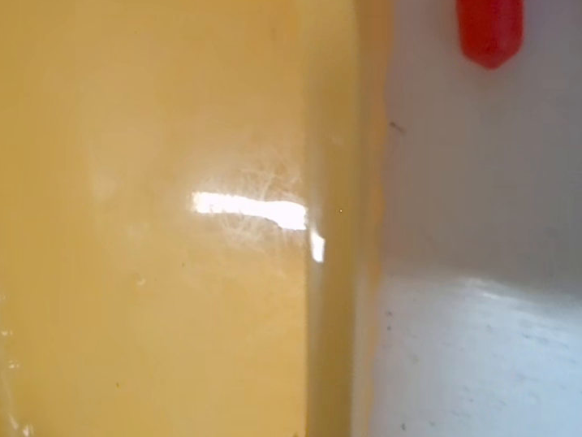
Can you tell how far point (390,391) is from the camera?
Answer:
Roughly 0.147 m
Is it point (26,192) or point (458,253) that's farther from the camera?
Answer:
Point (26,192)
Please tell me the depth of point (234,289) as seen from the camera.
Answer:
Roughly 0.144 m
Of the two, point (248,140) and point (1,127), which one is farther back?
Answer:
Point (1,127)
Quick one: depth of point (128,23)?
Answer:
Roughly 0.128 m
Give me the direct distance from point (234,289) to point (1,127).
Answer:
Roughly 0.081 m
